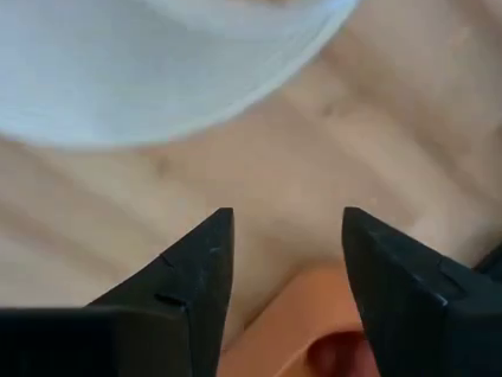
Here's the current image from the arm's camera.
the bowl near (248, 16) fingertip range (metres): 0.116
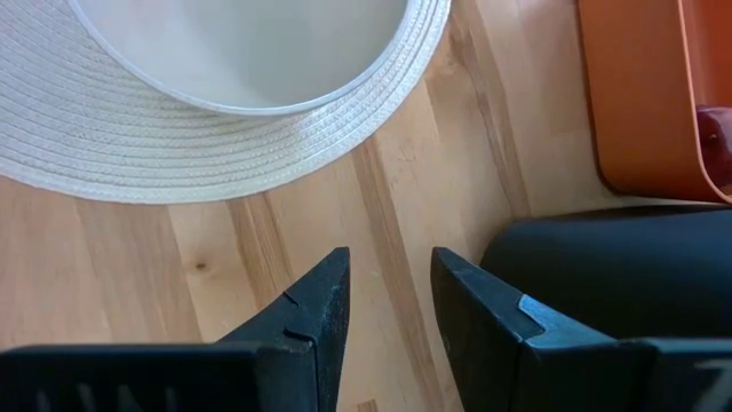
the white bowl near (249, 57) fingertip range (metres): 0.177
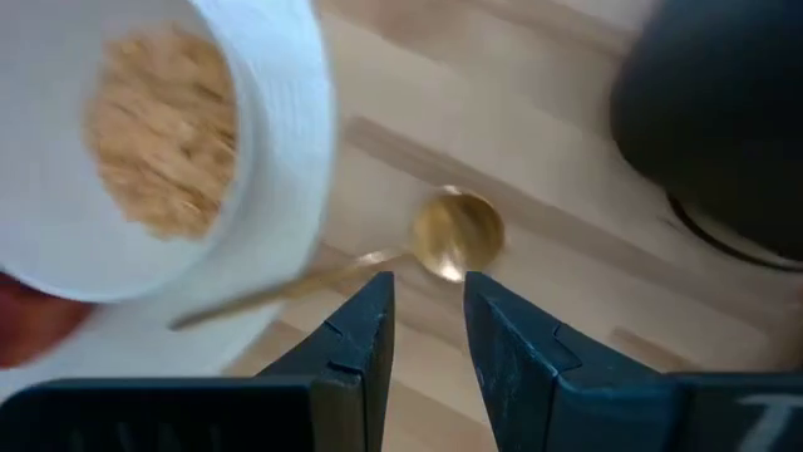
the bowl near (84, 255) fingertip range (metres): 0.188
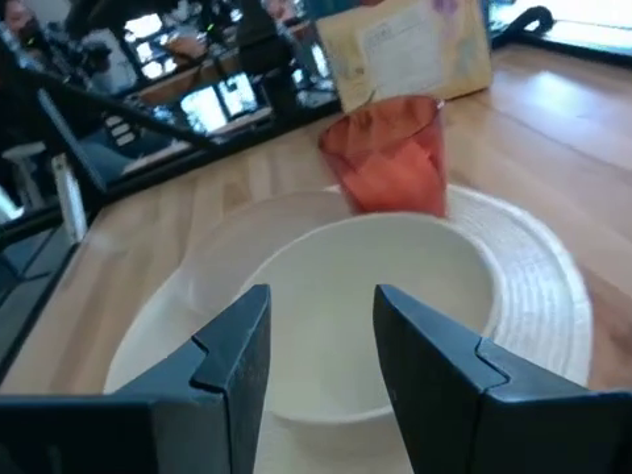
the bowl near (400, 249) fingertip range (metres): 0.181
